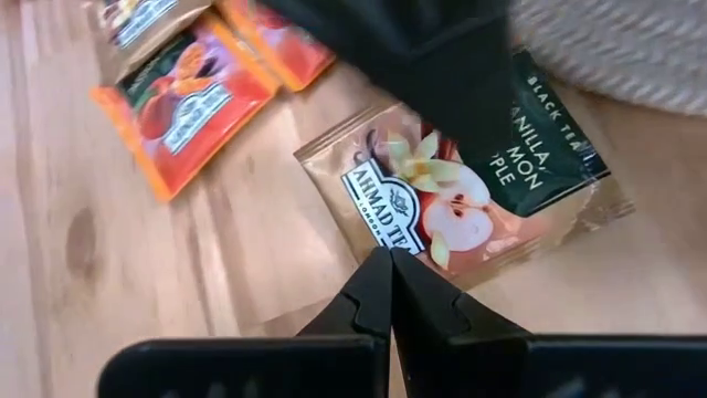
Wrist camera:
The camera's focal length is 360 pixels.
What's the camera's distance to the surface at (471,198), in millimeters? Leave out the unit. 111
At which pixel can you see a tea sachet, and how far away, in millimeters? (464,210), 111 millimetres
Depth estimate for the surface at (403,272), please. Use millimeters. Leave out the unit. 85
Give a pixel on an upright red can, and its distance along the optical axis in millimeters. No upright red can in this image
